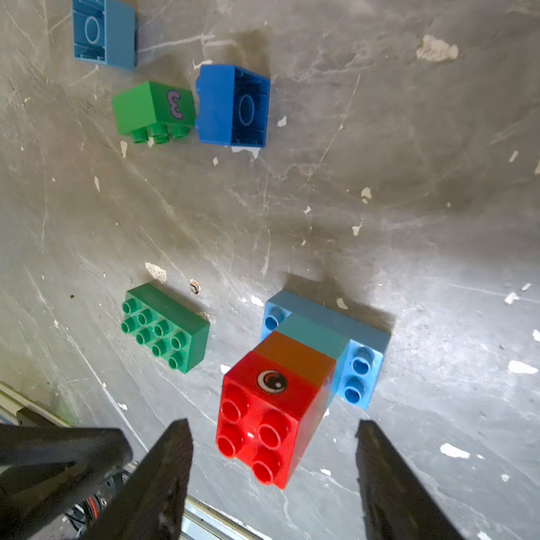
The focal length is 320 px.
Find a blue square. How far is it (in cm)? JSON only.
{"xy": [232, 92], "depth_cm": 14.7}
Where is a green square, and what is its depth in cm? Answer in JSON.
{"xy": [165, 327], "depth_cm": 21.7}
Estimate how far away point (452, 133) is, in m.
0.134
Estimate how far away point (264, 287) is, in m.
0.197
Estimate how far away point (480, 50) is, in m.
0.124
